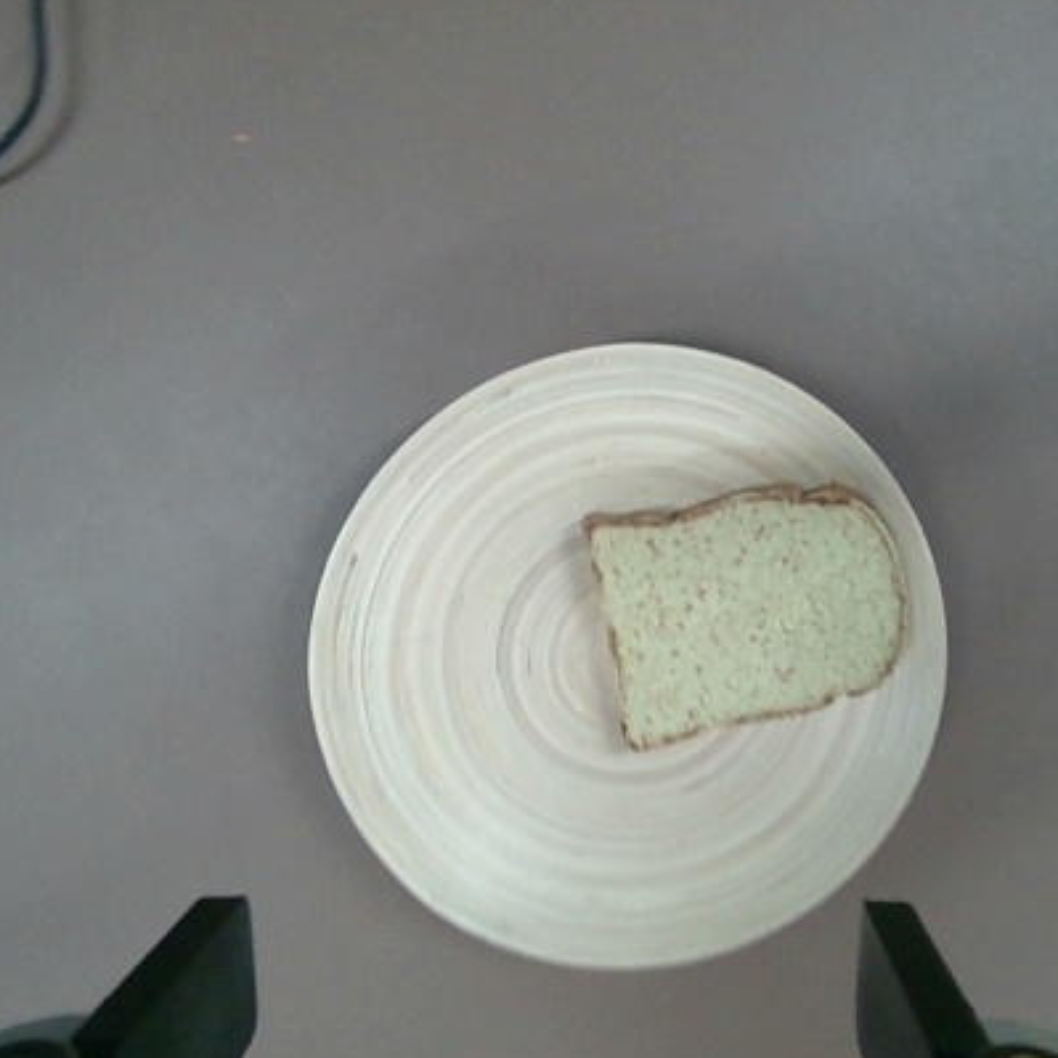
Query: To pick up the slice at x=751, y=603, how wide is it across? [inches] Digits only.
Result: 5
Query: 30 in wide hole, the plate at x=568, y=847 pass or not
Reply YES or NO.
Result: YES
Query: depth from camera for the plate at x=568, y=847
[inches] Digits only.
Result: 20
